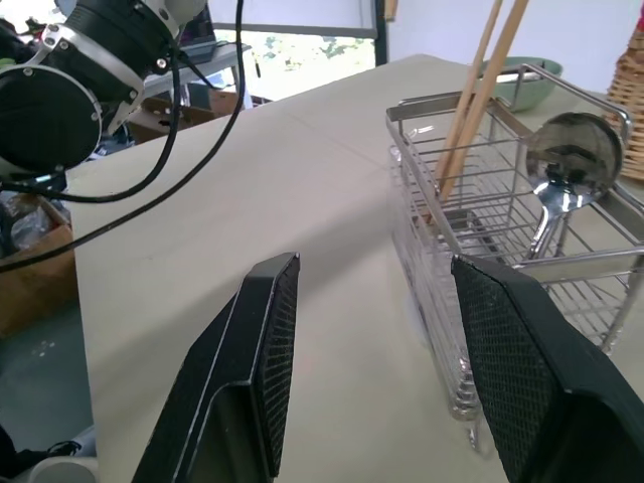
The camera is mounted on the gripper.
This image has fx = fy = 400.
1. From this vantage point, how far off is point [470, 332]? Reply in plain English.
From where the picture was taken, point [470, 332] is about 0.091m away.
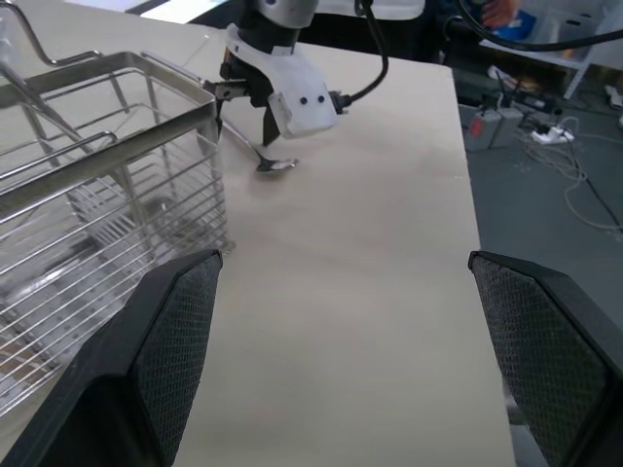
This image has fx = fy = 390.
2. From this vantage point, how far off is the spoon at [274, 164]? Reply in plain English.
From where the picture was taken, the spoon at [274, 164] is about 0.379m away.
